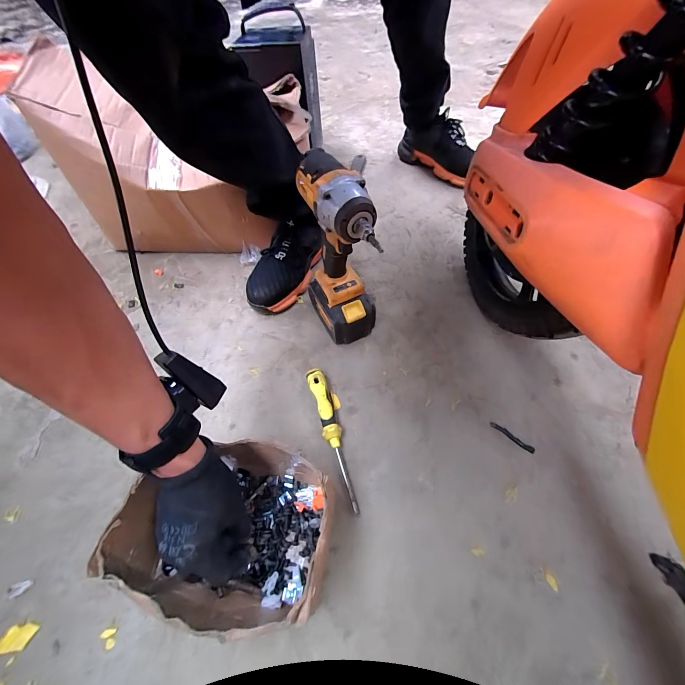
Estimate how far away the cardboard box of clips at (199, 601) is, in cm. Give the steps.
Edge pixels: (91, 553), (328, 551)
True size ≈ 25.9 cm
Size in the image = √((328 − 91)² + (553 − 551)²) = 237 px
Focal length ≈ 300 px
Distance = focal length × true size / size in the image = 300 × 25.9 / 237 = 32.8 cm
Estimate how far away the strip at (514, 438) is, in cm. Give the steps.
Edge pixels: (489, 422), (534, 452)
True size ≈ 7.5 cm
Size in the image = √((534 − 489)² + (452 − 422)²) = 54 px
Distance = focal length × true size / size in the image = 300 × 7.5 / 54 = 41.7 cm
